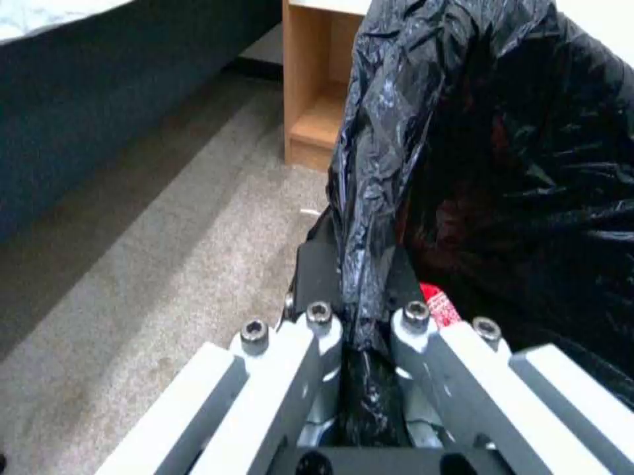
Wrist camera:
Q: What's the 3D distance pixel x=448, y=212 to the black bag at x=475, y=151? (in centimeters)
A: 3.4
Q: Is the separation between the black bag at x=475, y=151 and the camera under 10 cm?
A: Nope.
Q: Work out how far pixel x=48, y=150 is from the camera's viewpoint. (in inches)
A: 14.0
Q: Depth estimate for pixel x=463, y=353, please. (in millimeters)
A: 75
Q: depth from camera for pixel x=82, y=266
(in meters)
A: 0.584
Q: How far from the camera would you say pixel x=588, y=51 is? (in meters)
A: 0.147
